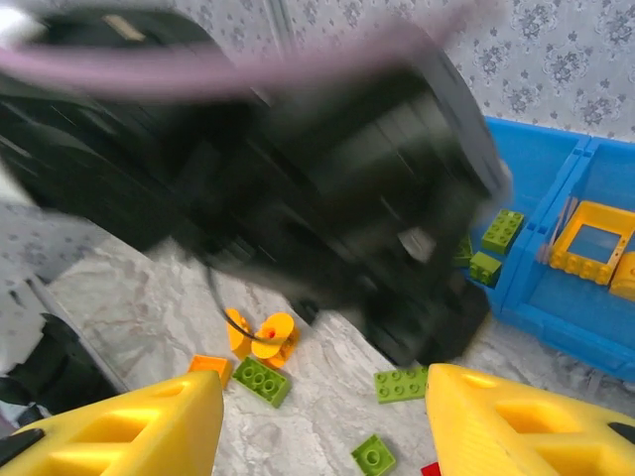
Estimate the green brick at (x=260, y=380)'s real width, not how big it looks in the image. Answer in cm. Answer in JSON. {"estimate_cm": 3.5}
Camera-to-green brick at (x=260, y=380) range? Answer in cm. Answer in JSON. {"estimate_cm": 45.4}
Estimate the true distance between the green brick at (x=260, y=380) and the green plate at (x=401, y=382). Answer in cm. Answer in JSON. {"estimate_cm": 16.2}
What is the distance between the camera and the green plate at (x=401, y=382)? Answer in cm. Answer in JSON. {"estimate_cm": 41.9}
